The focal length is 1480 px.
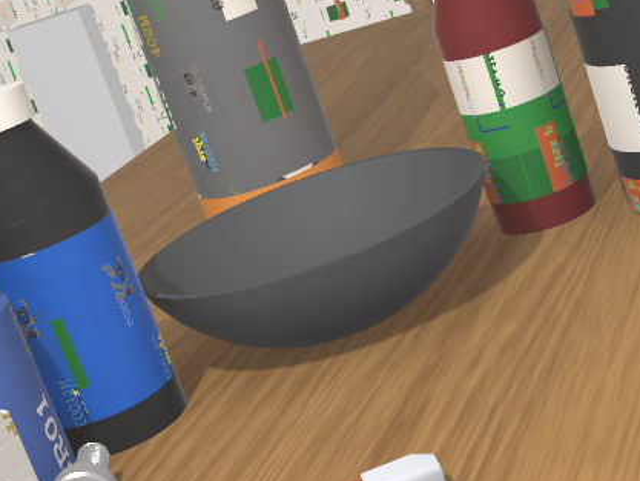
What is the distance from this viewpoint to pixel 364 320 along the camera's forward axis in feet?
1.922

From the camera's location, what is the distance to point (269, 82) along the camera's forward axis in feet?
2.360

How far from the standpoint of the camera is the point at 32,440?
513mm

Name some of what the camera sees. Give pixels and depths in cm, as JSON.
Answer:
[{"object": "bottle", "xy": [505, 80], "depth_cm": 62.7}]

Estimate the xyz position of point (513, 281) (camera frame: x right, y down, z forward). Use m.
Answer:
(0.078, 0.017, 0.597)

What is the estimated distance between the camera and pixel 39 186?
54.6cm

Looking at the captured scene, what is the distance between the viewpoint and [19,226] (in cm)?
54.3

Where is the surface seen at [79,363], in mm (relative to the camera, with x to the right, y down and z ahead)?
(-90, 46, 557)

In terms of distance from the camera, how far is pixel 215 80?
714mm

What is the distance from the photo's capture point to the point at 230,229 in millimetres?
688

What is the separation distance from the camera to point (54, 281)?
54.9 cm
